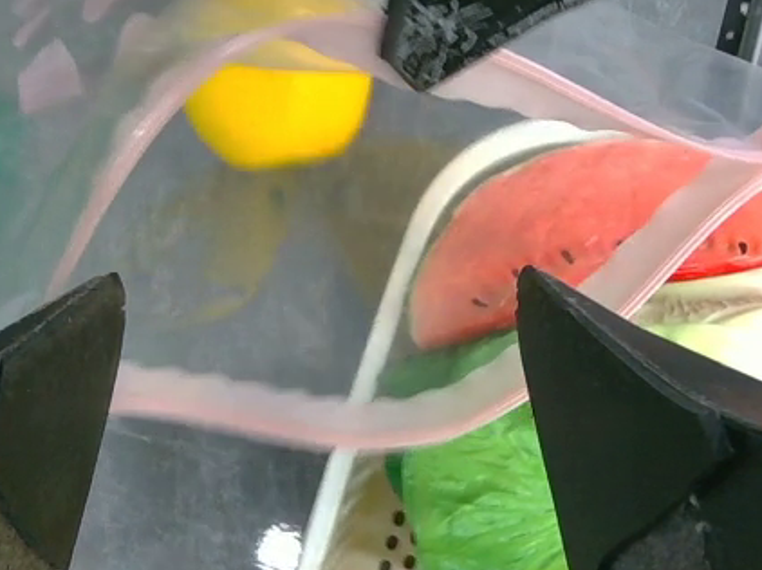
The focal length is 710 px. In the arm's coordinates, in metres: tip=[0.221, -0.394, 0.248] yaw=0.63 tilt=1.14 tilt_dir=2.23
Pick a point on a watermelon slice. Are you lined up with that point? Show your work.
Watermelon slice: at (555, 213)
Where the gripper would land if it went straight down: (349, 350)
Error right in the picture: about 0.084 m
Error up in the picture: about 0.046 m
Picture right, in the arm's axes = (cos(yaw), sin(yaw)) = (cos(0.63), sin(0.63)) = (0.808, 0.589)
Picture up, in the arm's axes = (-sin(yaw), cos(yaw)) = (-0.589, 0.808)
Move = error right * picture right + error up * picture up = 0.084 * (0.808, 0.589) + 0.046 * (-0.589, 0.808) = (0.041, 0.087) m
New position = tip + move = (0.221, -0.394) + (0.041, 0.087) = (0.262, -0.307) m
Length of the move = sqrt(0.041^2 + 0.087^2) = 0.096 m
Lined up (within 0.02 m)? 0.096 >= 0.02, so no
